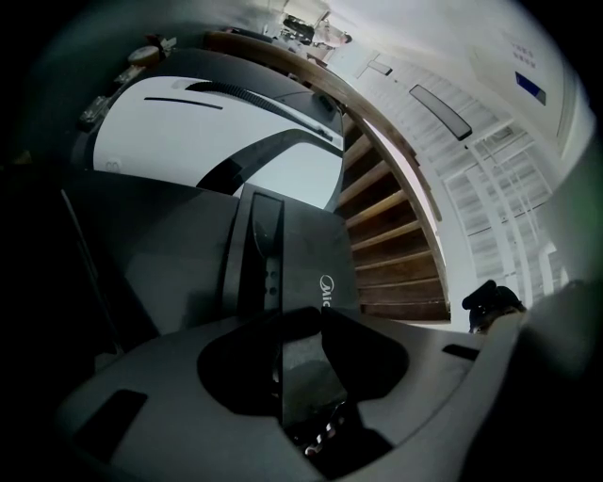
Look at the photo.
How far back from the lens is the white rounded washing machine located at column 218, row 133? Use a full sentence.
Measured from the camera, the white rounded washing machine located at column 218, row 133 is 26.9 centimetres away.
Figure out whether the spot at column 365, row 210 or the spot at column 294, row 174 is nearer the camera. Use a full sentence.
Between the spot at column 294, row 174 and the spot at column 365, row 210, the one that comes first in depth is the spot at column 294, row 174.
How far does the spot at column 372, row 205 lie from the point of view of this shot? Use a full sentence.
The spot at column 372, row 205 lies at roughly 126.7 centimetres from the camera.
